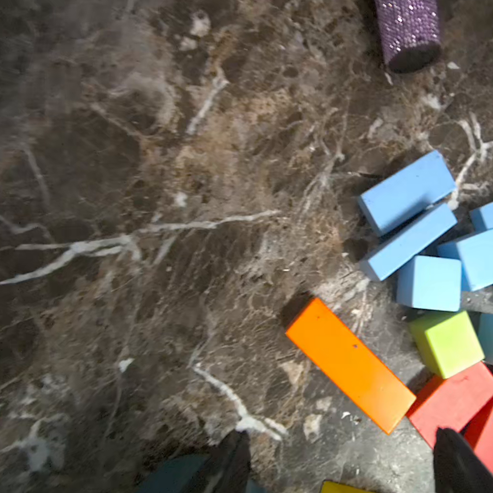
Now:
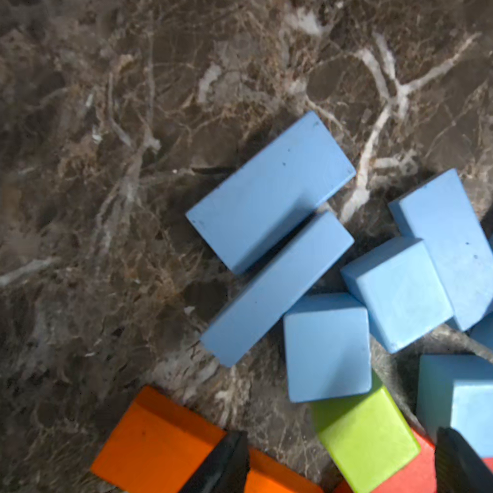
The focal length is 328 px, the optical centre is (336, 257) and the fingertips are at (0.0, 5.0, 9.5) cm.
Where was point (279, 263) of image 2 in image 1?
[413, 227]
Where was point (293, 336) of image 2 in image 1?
[419, 267]
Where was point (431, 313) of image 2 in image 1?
out of view
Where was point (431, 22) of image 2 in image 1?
out of view
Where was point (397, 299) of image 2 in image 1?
[479, 259]
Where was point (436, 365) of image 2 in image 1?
[492, 316]
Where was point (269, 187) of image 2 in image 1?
[407, 187]
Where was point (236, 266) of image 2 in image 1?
[382, 229]
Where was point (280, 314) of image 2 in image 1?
[411, 255]
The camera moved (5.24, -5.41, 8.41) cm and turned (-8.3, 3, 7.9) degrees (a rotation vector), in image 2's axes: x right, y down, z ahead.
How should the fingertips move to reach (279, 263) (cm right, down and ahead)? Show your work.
In image 1: (413, 227)
Lens distortion: small
Corrected for the turn = (413, 227) rotated by (8.3, -3, -7.9) degrees = (389, 169)
Disparity in x = 389 - 279 = 110 px
Pixels from centre = 389 - 336 = 53 px
Depth = (focal length * move right - pixels from centre * move ahead) / disparity = (328 * 5.24 - 53 * 8.41) / 110 = (1718.72 - 445.73) / 110 = 1272.99 / 110 = 11.6 cm
Right of the camera = (x - centre x) * depth / focal length = (279 - 336) * 11.6 / 328 = -2.0 cm
Down from the camera = (y - centre y) * depth / focal length = (263 - 257) * 11.6 / 328 = 0.2 cm
From the fingertips = (right, down, depth) - fingertips = (-2.0, 0.2, 11.6) - (0.0, 5.0, 9.5) = (-2.0, -4.8, 2.1) cm
If I closed now, would that point be between the fingertips? no
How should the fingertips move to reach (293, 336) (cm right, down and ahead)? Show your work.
In image 1: (419, 267)
Lens distortion: small
Corrected for the turn = (419, 267) rotated by (8.3, -3, -7.9) degrees = (399, 209)
Disparity in y = 209 - 336 = -127 px
Pixels from centre = 209 - 257 = -48 px
Depth = (focal length * move down - pixels from centre * move ahead) / disparity = (328 * (-5.41) - (-48) * 8.41) / (-127) = (-1774.48 - (-403.68)) / (-127) = -1370.8 / (-127) = 10.8 cm
Right of the camera ~ -1.4 cm
Down from the camera ~ 2.4 cm
From the fingertips = (right, down, depth) - fingertips = (-1.4, 2.4, 10.8) - (0.0, 5.0, 9.5) = (-1.4, -2.6, 1.3) cm
If I closed now, would that point be between the fingertips? no
